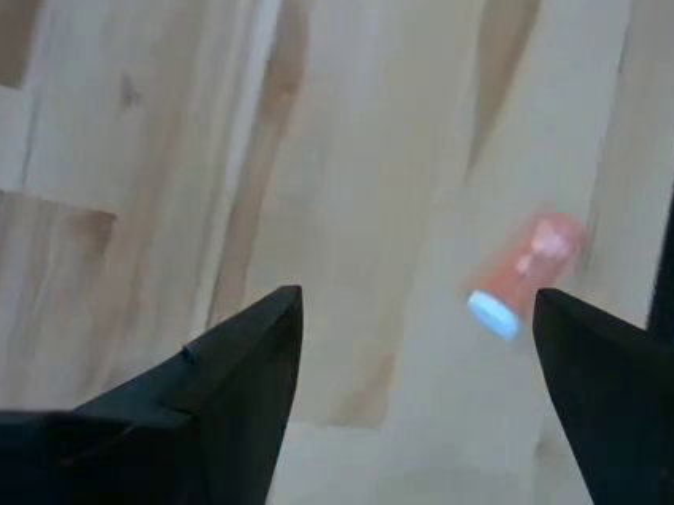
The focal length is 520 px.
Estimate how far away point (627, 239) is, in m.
0.29
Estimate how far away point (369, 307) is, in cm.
24.3
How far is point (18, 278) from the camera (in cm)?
20.3
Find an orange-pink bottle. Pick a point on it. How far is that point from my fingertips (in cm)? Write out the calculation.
Where the fingertips would meet: at (429, 313), depth: about 11.0 cm
Orange-pink bottle: at (525, 270), depth: about 26.7 cm
Forward = object depth - fingertip depth = 26.7 - 11.0 = 15.7 cm
Right of the fingertips: about 6.4 cm
Down from the fingertips: about 0.5 cm
Total distance = sqrt(forward^2 + right^2 + down^2) = sqrt(15.7^2 + 6.4^2 + 0.5^2) = 17.0 cm
